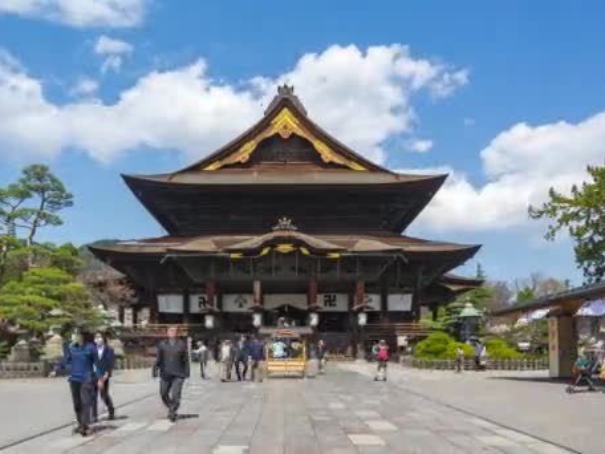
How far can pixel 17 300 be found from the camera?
36288 millimetres

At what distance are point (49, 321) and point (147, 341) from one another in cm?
1214

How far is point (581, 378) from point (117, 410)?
12473mm

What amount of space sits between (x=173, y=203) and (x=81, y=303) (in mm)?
17155

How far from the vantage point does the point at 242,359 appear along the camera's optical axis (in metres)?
30.4

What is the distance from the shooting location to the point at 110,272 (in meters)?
66.8

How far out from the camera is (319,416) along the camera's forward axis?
645 inches

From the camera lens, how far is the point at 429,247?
51.3 m

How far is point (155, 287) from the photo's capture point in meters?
53.0

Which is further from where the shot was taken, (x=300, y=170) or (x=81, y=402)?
(x=300, y=170)

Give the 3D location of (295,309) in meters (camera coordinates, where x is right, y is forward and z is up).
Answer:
(-0.47, 53.16, -5.34)

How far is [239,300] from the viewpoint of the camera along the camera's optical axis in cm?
5217

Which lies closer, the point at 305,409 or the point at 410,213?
the point at 305,409

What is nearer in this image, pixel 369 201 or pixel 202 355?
pixel 202 355

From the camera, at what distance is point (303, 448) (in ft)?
38.6

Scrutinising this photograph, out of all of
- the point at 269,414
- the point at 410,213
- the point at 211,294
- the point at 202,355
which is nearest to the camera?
the point at 269,414

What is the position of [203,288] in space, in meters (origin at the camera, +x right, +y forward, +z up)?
(-6.27, 52.25, -3.91)

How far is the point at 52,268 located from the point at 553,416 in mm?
28447

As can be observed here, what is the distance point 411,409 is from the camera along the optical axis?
18.1m

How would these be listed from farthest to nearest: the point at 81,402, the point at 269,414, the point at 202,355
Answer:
1. the point at 202,355
2. the point at 269,414
3. the point at 81,402

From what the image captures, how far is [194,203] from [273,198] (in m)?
5.36

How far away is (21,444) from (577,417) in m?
9.91

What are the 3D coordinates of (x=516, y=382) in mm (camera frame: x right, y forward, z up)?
(7040, 27306, -5124)
